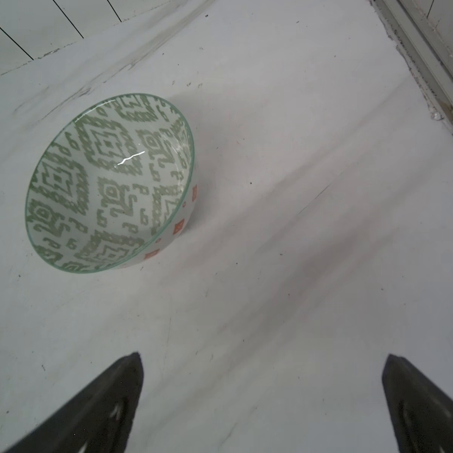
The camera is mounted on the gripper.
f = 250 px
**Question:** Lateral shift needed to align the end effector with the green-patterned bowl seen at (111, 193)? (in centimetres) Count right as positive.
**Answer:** -12.5

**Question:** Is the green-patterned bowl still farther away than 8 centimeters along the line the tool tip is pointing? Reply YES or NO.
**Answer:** YES

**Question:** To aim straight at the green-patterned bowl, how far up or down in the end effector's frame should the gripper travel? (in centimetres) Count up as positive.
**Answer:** 1.8

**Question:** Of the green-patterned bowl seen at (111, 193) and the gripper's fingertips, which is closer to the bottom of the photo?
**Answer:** the gripper's fingertips

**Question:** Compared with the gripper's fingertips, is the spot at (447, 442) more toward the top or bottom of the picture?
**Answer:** bottom

